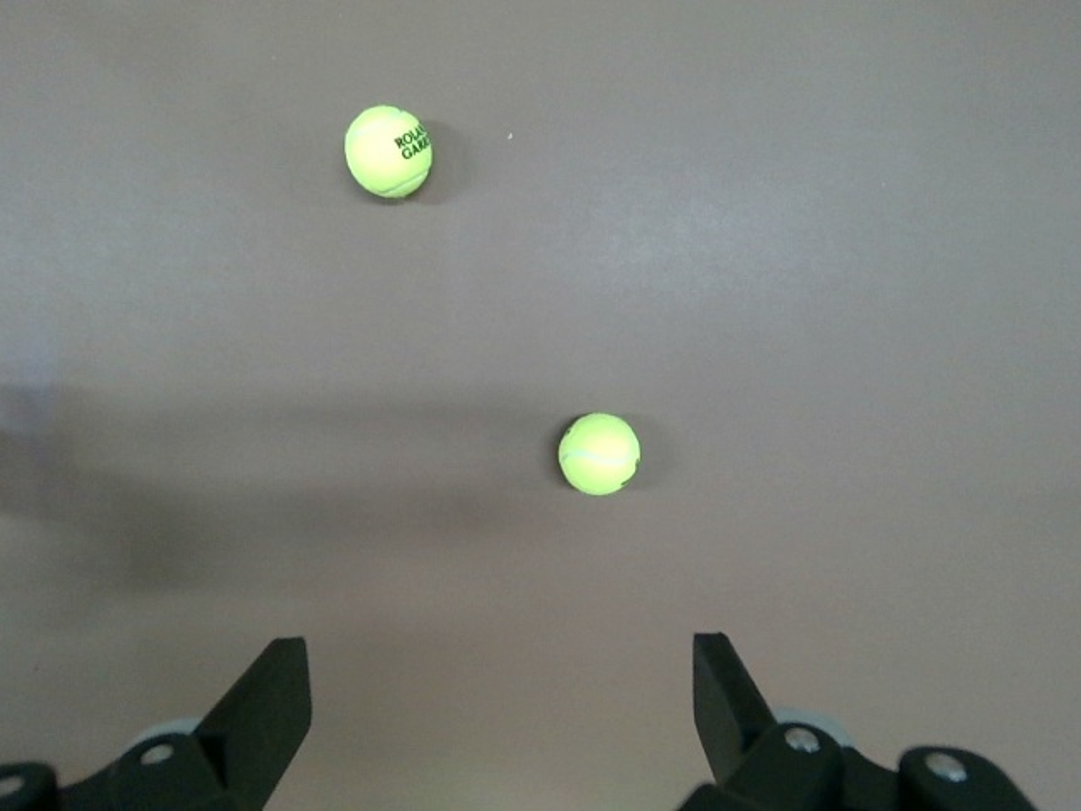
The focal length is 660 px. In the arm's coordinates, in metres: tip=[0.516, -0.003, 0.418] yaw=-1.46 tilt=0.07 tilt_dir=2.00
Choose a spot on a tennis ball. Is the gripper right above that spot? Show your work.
Tennis ball: pixel (389, 144)
Spot straight below the gripper: (557, 410)
Gap right in the picture ≈ -0.122 m
Gap up in the picture ≈ 0.214 m
Picture right, in the arm's axes = (cos(yaw), sin(yaw)) = (cos(-1.46), sin(-1.46)) = (0.111, -0.994)
Picture up, in the arm's axes = (-sin(yaw), cos(yaw)) = (0.994, 0.111)
Move = gap right × picture right + gap up × picture up = -0.122 × (0.111, -0.994) + 0.214 × (0.994, 0.111) = (0.199, 0.145) m
Goal = tip + move = (0.516, -0.003) + (0.199, 0.145) = (0.715, 0.142) m
Distance to move = √(0.199² + 0.145²) = 0.246 m
Lined up (within 0.02 m)? 0.246 ≥ 0.02, so no
